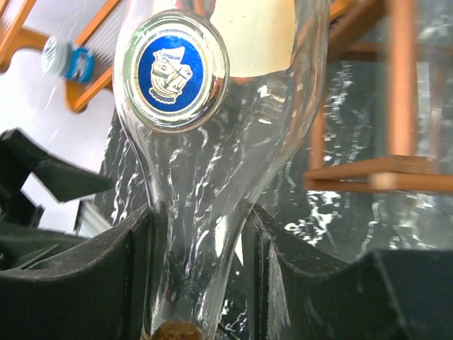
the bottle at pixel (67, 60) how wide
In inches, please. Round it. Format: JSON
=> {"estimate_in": 2}
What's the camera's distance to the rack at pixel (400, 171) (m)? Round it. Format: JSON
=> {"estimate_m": 0.15}
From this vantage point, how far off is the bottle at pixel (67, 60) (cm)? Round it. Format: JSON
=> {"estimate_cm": 52}
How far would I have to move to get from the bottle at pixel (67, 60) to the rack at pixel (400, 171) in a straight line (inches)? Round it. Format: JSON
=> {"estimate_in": 21}
